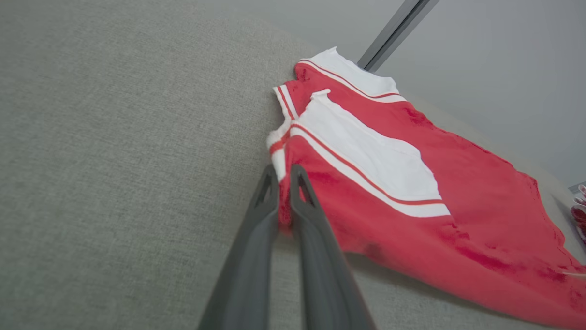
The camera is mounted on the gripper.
**Question:** Depth of the point at [48, 47] from the viewer?
**Answer:** ~17.0 cm.

**Question:** Depth of the point at [208, 14] from the viewer?
**Answer:** ~27.5 cm.

**Question:** Depth of the point at [490, 2] from the viewer?
**Answer:** ~50.3 cm.

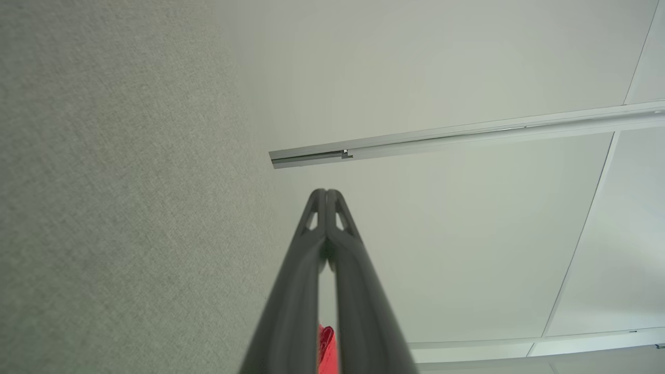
**Question:** Depth of the point at [88, 185] from the viewer?
**Answer:** ~14.8 cm.

**Question:** Depth of the point at [490, 235] from the viewer?
**Answer:** ~90.3 cm.

**Question:** Depth of the point at [137, 180] from the viewer?
**Answer:** ~18.1 cm.

